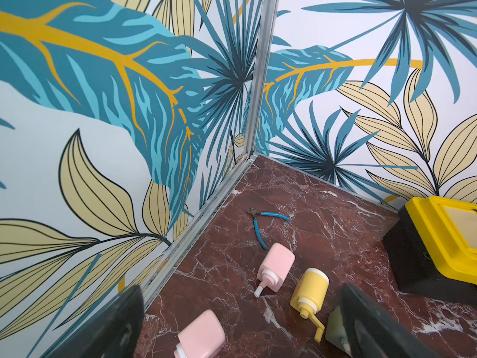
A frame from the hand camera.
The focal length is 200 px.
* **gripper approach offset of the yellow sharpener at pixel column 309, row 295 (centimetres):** 18.1
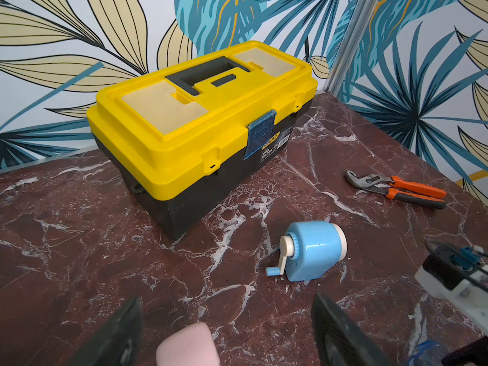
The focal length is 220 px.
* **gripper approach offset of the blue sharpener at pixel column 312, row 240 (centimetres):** 15.7
